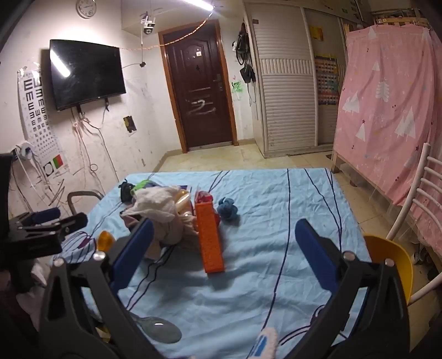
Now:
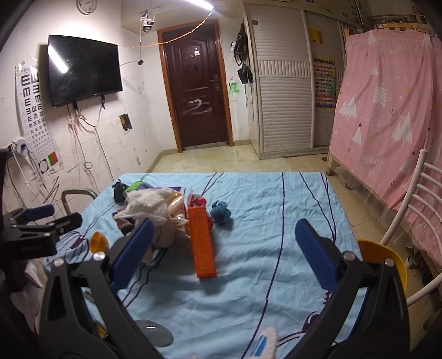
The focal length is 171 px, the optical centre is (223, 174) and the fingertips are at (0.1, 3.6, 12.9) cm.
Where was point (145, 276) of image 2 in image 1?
[153, 273]
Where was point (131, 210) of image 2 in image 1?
[139, 207]
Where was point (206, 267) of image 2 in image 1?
[214, 263]
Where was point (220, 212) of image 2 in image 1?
[227, 208]
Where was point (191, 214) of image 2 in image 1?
[199, 210]
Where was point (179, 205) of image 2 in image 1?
[186, 203]
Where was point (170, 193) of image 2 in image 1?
[177, 190]
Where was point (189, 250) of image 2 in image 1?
[198, 246]
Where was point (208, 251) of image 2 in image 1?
[216, 246]
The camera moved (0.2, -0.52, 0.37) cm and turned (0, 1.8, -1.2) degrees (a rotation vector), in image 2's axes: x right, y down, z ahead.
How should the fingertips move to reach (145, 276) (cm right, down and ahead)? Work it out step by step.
Match in image 1: (153, 273)
Lens distortion: too large to triangulate
Depth ≈ 18.9 cm
Right of the camera ≈ -10.9 cm
Down from the camera ≈ 14.2 cm
From the fingertips = (right, down, depth) − fingertips = (-10.9, 14.2, 18.9) − (0.1, 3.6, 12.9) = (-11.0, 10.6, 6.0) cm
Between the fingers? no
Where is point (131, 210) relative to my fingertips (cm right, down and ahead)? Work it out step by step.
Match in image 1: (139, 207)
Lens distortion: too large to triangulate
Depth ≈ 17.6 cm
Right of the camera ≈ -10.9 cm
Down from the camera ≈ 4.2 cm
From the fingertips = (right, down, depth) − fingertips = (-10.9, 4.2, 17.6) − (0.1, 3.6, 12.9) = (-11.0, 0.6, 4.7) cm
Between the fingers? no
